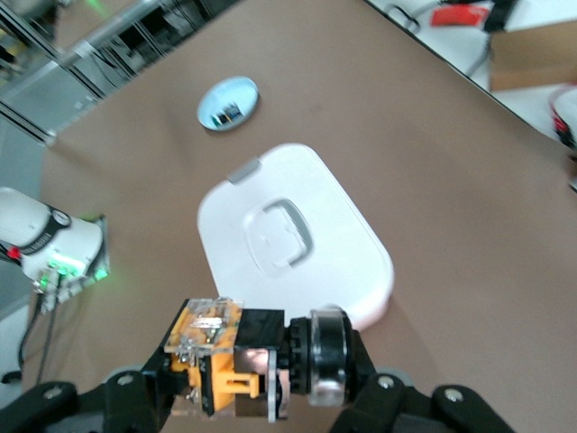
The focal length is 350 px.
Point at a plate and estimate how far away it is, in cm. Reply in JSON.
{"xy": [227, 105], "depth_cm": 96.5}
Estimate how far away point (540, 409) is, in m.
0.441
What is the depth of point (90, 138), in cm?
120.5
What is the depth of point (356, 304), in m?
0.438
